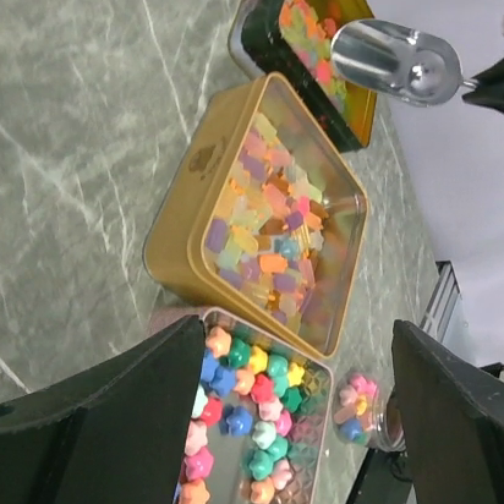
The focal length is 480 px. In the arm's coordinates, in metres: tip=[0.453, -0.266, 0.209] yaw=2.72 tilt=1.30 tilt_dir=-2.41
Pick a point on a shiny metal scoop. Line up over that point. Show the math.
Shiny metal scoop: at (400, 61)
Where the gripper would land: (11, 340)
Gap right in the image: about 0.216 m
Gap up in the image: about 0.242 m
Image right, in the arm's axes = (cos(yaw), sin(yaw)) = (cos(2.72), sin(2.72)) = (-0.912, 0.409)
Image up, in the arm's axes = (-sin(yaw), cos(yaw)) = (-0.409, -0.912)
Move = gap right * image right + gap up * image up = 0.216 * (-0.912, 0.409) + 0.242 * (-0.409, -0.912) = (-0.296, -0.132) m
Target = tip + move = (0.453, -0.266) + (-0.296, -0.132) = (0.157, -0.398) m
Length of the move = sqrt((-0.296)^2 + (-0.132)^2) = 0.324 m
Already lined up (within 0.02 m)? 0.324 >= 0.02, so no
